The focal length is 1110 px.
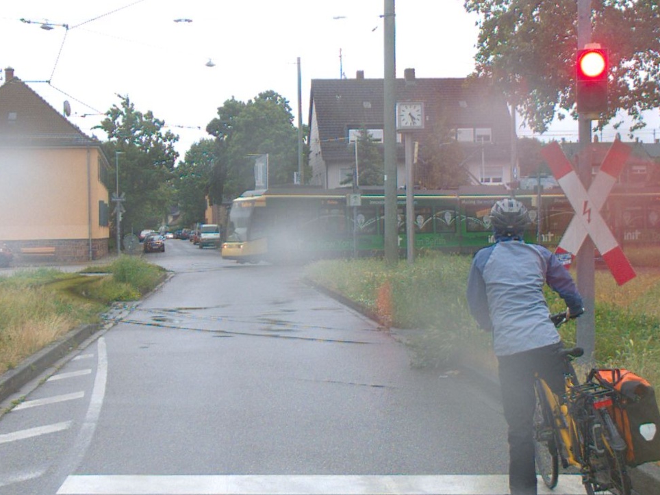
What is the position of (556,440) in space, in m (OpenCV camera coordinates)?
(1.24, 1.01, 6.14)

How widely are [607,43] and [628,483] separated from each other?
105 feet

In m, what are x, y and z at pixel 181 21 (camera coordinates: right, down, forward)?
(-3.20, -4.64, 23.63)

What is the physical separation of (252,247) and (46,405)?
39.2m

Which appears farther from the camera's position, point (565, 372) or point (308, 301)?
point (308, 301)

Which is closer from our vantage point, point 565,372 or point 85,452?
point 565,372

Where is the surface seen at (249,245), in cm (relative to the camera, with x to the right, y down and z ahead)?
(-354, -9, 4837)

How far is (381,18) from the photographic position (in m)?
26.1

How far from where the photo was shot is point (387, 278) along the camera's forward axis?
76.1 ft

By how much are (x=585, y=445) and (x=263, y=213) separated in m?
43.4

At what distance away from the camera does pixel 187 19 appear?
23.8 metres

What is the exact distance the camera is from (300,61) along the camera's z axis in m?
69.9

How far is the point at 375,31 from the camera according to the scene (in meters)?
27.9

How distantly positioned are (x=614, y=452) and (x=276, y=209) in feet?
144

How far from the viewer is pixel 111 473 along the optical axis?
8.65 metres

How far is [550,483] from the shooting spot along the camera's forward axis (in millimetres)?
5516

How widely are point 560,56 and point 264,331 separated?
22.3 m

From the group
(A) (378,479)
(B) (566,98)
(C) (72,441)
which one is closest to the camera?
(A) (378,479)

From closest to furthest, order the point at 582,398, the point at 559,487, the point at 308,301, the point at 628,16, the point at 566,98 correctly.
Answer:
1. the point at 559,487
2. the point at 582,398
3. the point at 308,301
4. the point at 628,16
5. the point at 566,98

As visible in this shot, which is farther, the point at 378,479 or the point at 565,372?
the point at 378,479

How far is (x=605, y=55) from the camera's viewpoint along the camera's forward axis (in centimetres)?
3757

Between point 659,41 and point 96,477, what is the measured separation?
32125 millimetres

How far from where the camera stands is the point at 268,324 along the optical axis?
1757cm
